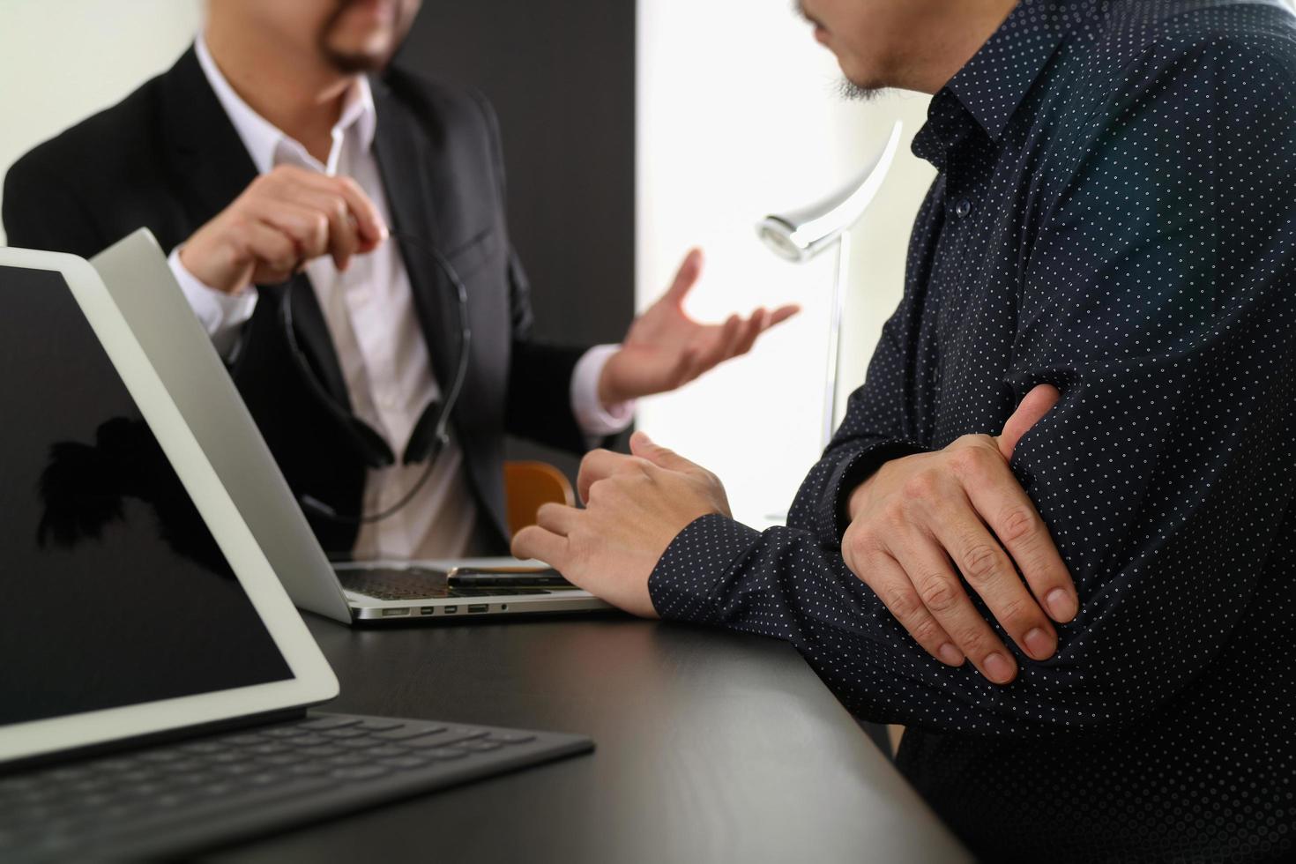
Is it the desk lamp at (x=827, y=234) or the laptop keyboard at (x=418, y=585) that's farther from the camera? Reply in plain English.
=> The desk lamp is farther.
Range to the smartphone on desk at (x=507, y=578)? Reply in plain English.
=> About 42.6 inches from the camera.
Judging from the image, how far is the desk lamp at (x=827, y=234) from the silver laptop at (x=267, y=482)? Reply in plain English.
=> Estimated: 40.7 inches.
